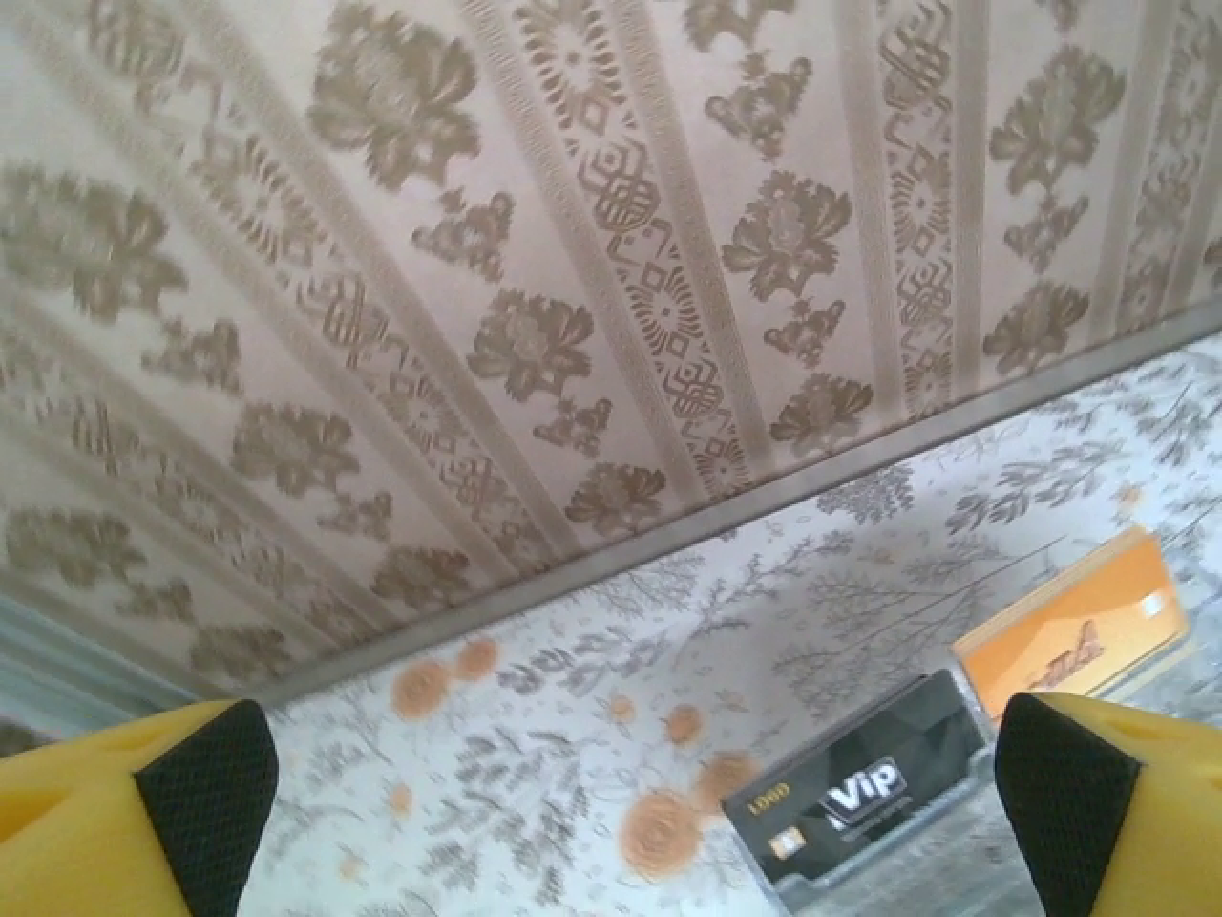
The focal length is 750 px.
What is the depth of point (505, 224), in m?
0.338
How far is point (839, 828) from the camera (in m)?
0.265
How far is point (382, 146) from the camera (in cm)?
30.3
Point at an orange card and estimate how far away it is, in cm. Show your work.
Pixel: (1070, 621)
Edge pixels: (978, 699), (1170, 574)
Size in pixels = √((1170 - 978)² + (699 - 574)²) = 229 px
True size ≈ 8.6 cm
Distance = focal length × true size / size in pixels = 750 × 8.6 / 229 = 28.2 cm
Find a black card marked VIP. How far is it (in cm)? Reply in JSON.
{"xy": [871, 782], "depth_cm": 26.4}
